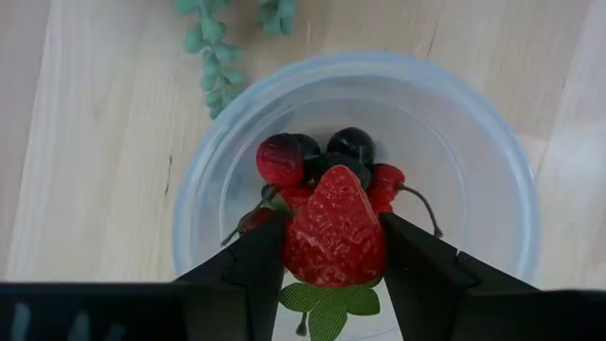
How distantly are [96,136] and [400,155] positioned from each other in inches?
6.60

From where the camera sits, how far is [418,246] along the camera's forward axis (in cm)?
7.6

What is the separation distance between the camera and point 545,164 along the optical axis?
181mm

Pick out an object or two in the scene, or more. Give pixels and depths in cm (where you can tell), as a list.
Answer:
- tupperware [492, 189]
- strawberry [333, 232]: 8.8 cm

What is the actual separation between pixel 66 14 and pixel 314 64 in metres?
0.147

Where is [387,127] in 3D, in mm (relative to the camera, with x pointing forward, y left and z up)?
(169, -45, 26)

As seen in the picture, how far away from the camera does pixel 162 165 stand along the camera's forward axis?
0.552 feet

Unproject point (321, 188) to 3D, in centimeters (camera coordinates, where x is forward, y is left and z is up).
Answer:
(9.6, -0.5, -0.4)

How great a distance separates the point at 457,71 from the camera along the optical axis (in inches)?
6.79

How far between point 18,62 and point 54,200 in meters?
0.074

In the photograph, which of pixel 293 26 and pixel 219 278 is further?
pixel 293 26

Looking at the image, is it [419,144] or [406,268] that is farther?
[419,144]

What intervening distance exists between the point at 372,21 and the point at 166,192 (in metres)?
0.148

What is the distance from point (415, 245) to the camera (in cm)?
7.6

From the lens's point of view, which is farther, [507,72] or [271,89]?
[507,72]

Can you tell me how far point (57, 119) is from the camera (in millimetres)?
163

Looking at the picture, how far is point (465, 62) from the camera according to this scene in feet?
0.566

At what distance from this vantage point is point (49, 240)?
0.168m
